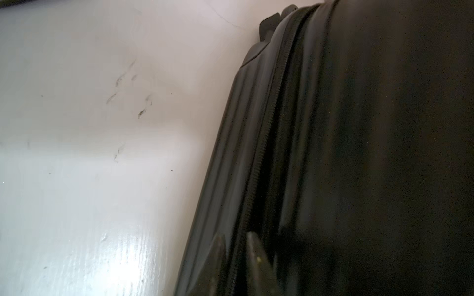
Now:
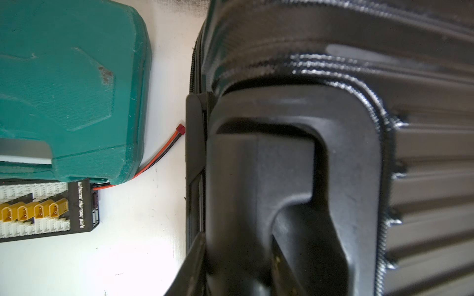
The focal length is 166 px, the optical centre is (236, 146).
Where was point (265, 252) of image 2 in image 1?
moved
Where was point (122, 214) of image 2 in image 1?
out of view
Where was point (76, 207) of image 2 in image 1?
out of view
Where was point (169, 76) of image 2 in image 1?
out of view
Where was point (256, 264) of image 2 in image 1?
moved
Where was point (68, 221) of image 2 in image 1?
out of view
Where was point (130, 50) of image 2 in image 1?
out of view
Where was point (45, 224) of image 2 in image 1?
out of view
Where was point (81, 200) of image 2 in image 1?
out of view
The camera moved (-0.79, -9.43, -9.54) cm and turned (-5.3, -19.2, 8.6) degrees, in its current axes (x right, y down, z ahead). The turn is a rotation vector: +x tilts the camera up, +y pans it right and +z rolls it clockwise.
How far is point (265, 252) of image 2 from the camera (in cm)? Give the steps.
Match in image 1: it moved, so can't triangulate
Depth by eye ≈ 6.4 cm
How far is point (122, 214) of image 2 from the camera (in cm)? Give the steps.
Match in image 1: out of view, so can't triangulate
Depth by eye ≈ 23.5 cm
